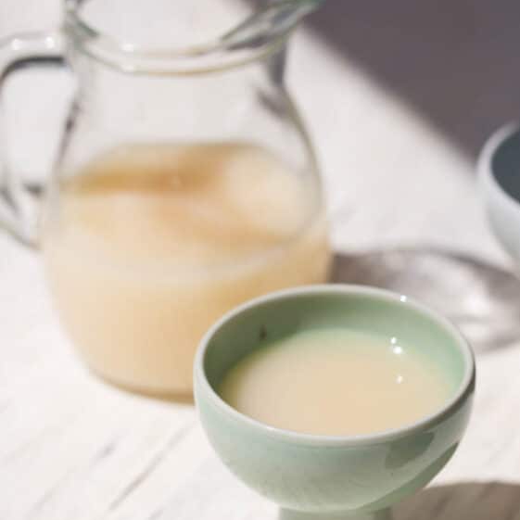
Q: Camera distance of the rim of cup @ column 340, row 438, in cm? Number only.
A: 57.8
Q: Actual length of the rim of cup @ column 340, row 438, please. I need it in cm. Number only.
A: 7.3
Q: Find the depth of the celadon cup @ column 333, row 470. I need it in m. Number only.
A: 0.582
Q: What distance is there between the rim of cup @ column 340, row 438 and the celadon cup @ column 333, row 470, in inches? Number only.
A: 0.4
